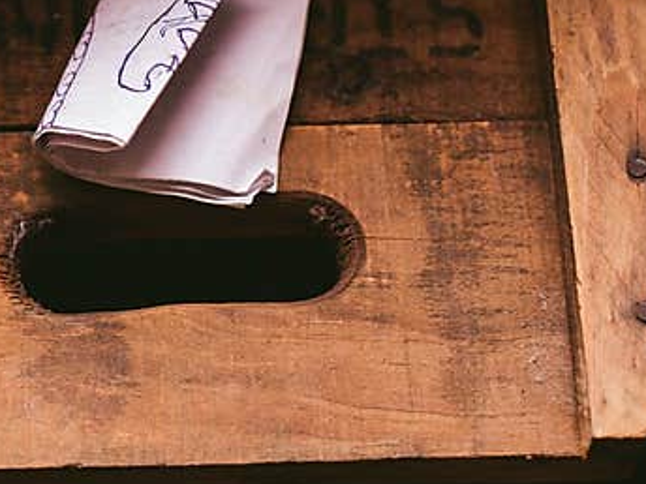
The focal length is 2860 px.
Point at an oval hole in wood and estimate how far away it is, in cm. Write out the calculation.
Position in the image: (184, 252)
Endpoints: (8, 263), (361, 244)
Span in the image = sqrt((361 - 8)^2 + (263 - 244)^2) = 354 px
True span ≈ 10.9 cm
Depth = focal length * true span / span in the image = 2860 * 10.9 / 354 = 88.1 cm
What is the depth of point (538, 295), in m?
0.77
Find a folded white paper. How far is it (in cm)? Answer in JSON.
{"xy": [183, 75], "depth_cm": 79.2}
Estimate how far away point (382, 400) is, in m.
0.76
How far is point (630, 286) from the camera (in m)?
0.76
